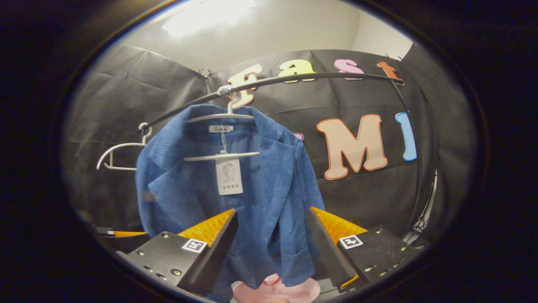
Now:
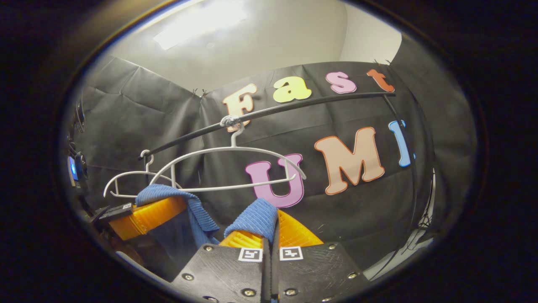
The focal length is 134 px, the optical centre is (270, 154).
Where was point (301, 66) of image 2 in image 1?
[310, 51]
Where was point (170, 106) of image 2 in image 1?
[174, 84]
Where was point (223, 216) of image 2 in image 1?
hidden
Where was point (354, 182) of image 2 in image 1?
[356, 169]
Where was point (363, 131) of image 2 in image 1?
[369, 118]
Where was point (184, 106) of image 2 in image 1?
[189, 85]
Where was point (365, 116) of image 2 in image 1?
[372, 104]
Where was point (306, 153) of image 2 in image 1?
[308, 134]
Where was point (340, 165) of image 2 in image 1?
[342, 149]
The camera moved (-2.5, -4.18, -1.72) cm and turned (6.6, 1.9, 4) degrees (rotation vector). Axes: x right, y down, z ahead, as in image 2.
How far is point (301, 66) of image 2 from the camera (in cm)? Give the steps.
Match in image 1: (310, 51)
Lens distortion: too large to triangulate
Depth by eye ~ 80.8 cm
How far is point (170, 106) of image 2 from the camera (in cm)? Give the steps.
Match in image 1: (174, 84)
Lens distortion: too large to triangulate
Depth by eye ~ 61.5 cm
